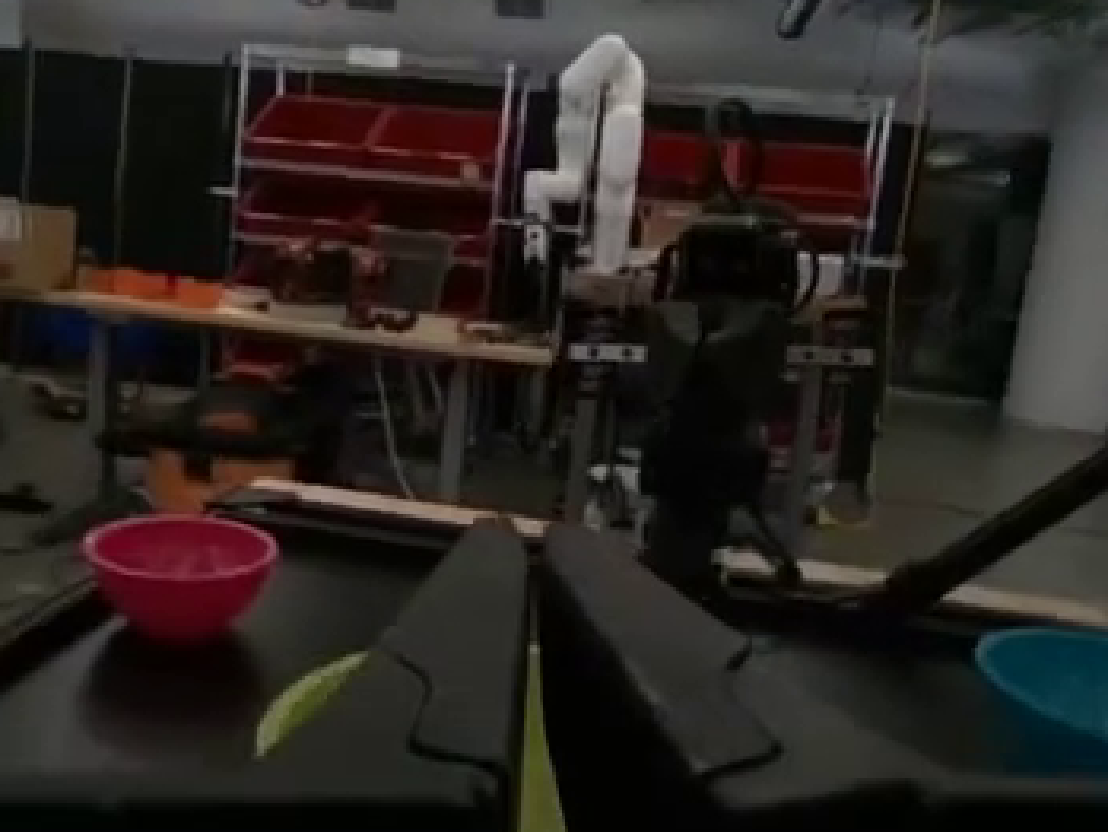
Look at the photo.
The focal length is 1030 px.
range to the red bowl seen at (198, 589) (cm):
61
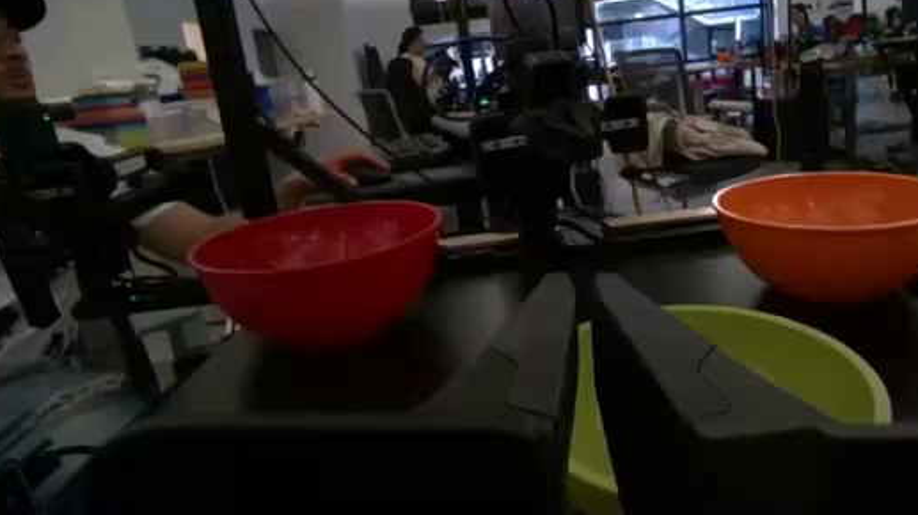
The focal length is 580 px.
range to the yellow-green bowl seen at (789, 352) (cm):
35
